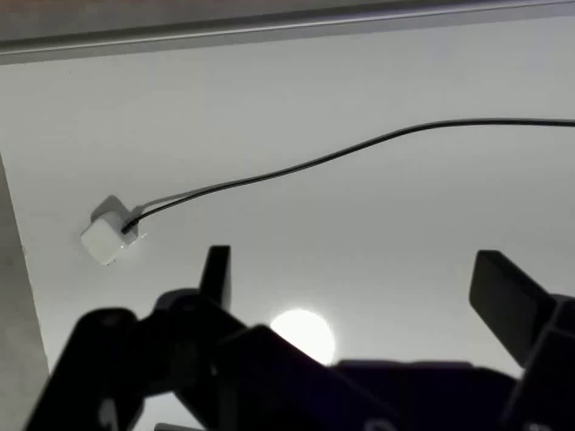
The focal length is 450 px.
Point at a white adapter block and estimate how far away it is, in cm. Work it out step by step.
Position in the image: (103, 240)
Edges: (89, 253), (123, 222)
Apparent size = √((123 − 89)² + (253 − 222)²) = 46 px
Physical size ≈ 5.0 cm
Depth = focal length × physical size ÷ apparent size = 450 × 5.0 ÷ 46 = 48.9 cm
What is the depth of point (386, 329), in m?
0.476
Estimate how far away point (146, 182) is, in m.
0.489
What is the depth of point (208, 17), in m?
0.429
